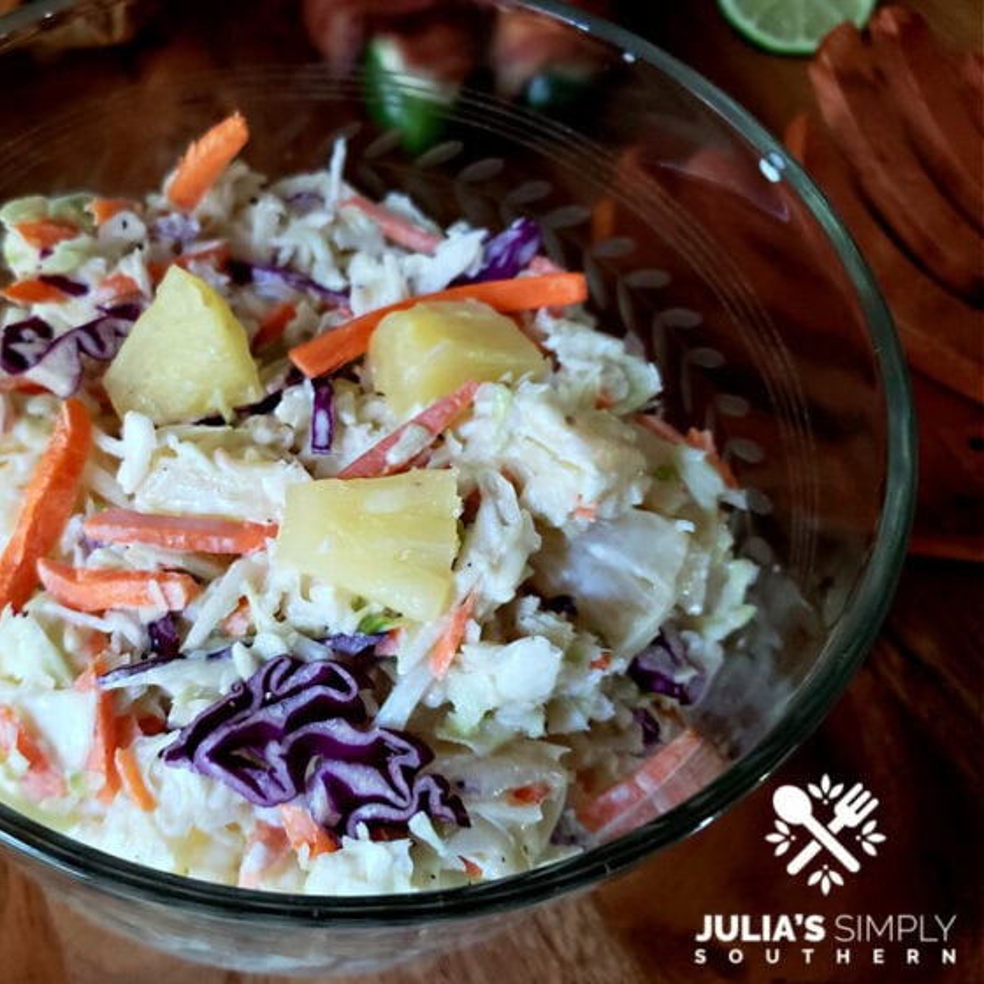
- What is the true 3D distance from the shredded carrot near (484, 290) to the pineapple chunk near (376, 538)?
- Approx. 6.8 cm.
- Judging by the image, how wide do you think the shredded purple cabbage near (315, 751) is?
- Approx. 2.2 cm.
- So how long's the shredded purple cabbage near (315, 751)?
- Approx. 4.2 cm.
- Measure longest side of the pineapple chunk near (376, 538).
- Approx. 2.7 cm.
- What's the depth of the pineapple chunk near (376, 538) in this frame?
- Approx. 31.2 cm.
